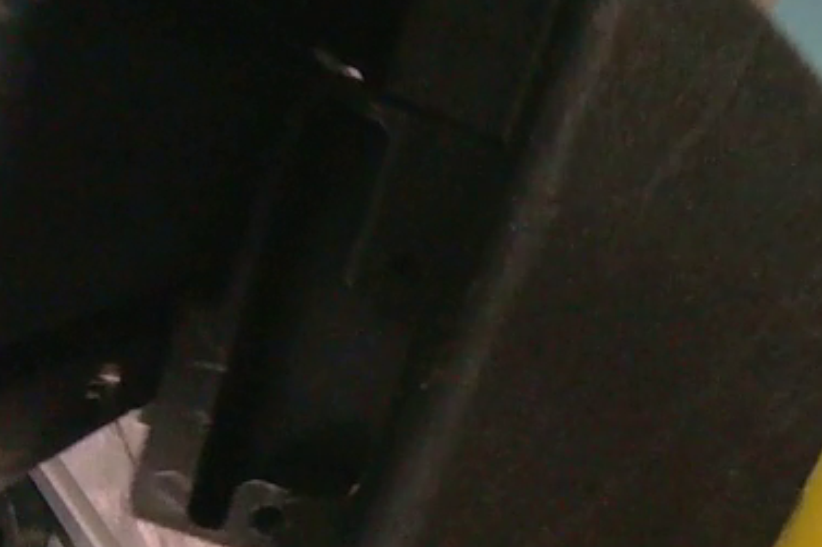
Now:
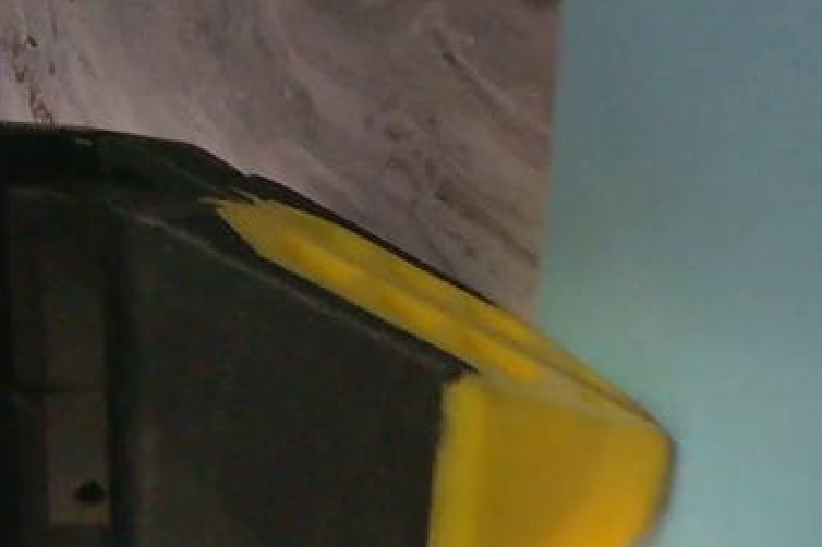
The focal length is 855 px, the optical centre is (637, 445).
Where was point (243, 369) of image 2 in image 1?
moved
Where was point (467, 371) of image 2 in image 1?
moved
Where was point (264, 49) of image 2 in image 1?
out of view
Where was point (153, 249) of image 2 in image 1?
moved
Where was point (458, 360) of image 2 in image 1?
moved
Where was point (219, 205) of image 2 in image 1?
moved
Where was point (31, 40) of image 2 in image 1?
out of view
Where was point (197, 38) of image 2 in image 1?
out of view
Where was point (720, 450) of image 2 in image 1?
out of view
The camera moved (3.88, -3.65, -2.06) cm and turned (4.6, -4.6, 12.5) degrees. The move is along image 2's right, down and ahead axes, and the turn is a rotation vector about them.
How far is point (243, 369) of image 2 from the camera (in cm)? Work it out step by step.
Match in image 1: it moved, so can't triangulate
Estimated depth ≈ 8.4 cm
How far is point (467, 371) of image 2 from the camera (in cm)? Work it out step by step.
Match in image 1: it moved, so can't triangulate
Estimated depth ≈ 8.9 cm
